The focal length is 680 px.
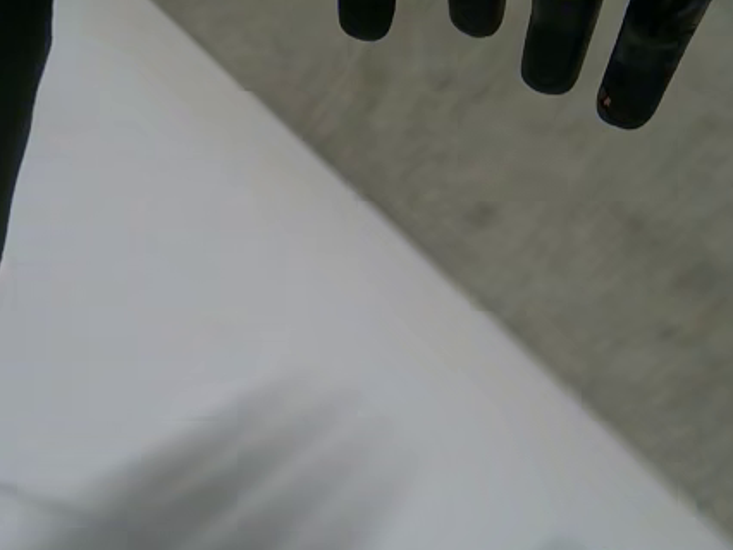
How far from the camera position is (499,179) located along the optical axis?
66.5 cm

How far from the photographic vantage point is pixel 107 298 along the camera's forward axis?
0.353m

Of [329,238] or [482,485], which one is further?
[329,238]

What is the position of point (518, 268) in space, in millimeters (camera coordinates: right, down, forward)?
(149, -6, 672)

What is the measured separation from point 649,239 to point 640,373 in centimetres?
12.6

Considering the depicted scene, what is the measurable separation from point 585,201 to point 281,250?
0.975 ft

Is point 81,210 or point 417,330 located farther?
point 417,330

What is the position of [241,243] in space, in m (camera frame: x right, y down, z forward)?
(-0.090, -0.023, 0.485)

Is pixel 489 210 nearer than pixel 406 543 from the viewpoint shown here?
No

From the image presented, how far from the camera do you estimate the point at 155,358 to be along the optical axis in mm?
342

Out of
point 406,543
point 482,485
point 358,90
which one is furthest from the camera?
point 358,90

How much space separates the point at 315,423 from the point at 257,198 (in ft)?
0.784

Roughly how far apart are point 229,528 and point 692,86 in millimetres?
519

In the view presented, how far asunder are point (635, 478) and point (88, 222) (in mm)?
503

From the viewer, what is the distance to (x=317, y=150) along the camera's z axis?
29.28 inches

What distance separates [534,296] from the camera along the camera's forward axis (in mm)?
670

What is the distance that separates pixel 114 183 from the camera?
44.1 cm

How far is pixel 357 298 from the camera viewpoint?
0.531 meters

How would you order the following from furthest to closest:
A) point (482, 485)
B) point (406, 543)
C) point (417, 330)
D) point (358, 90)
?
point (358, 90)
point (417, 330)
point (482, 485)
point (406, 543)

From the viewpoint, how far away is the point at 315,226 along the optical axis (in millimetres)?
590

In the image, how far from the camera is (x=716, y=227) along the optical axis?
1.942ft

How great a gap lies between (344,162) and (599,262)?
0.919 feet

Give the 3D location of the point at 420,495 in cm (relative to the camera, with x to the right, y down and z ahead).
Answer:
(3.1, 12.7, 39.1)
